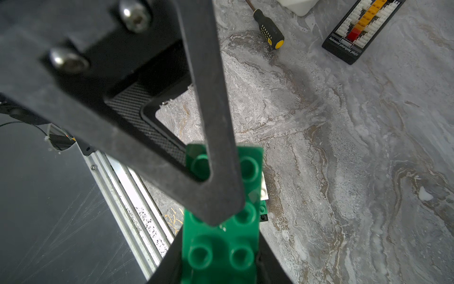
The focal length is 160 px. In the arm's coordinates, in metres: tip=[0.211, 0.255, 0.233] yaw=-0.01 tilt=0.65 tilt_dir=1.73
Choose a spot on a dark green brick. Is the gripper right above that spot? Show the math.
Dark green brick: at (222, 255)
Where the gripper would land: (221, 229)
Error right in the image ≈ 0.004 m
Error up in the image ≈ 0.000 m
Image right, in the arm's axes = (cos(yaw), sin(yaw)) = (cos(-0.01), sin(-0.01)) = (1.000, -0.010)
Image up, in the arm's axes = (-sin(yaw), cos(yaw)) = (0.010, 1.000)
Move = error right × image right + error up × image up = 0.004 × (1.000, -0.010) + 0.000 × (0.010, 1.000) = (0.004, 0.000) m
Target = tip + move = (0.211, 0.255) + (0.004, 0.000) = (0.215, 0.255) m
Length of the move = √(0.004² + 0.000²) = 0.004 m
Lined up (within 0.02 m)? 0.004 < 0.02, so yes
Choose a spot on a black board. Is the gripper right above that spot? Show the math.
Black board: at (344, 46)
Where the gripper would land: (221, 229)
Error right in the image ≈ 0.210 m
Error up in the image ≈ 0.247 m
Image right, in the arm's axes = (cos(yaw), sin(yaw)) = (cos(-0.01), sin(-0.01)) = (1.000, -0.010)
Image up, in the arm's axes = (-sin(yaw), cos(yaw)) = (0.010, 1.000)
Move = error right × image right + error up × image up = 0.210 × (1.000, -0.010) + 0.247 × (0.010, 1.000) = (0.212, 0.245) m
Target = tip + move = (0.211, 0.255) + (0.212, 0.245) = (0.423, 0.500) m
Length of the move = √(0.212² + 0.245²) = 0.324 m
Lined up (within 0.02 m)? 0.324 ≥ 0.02, so no
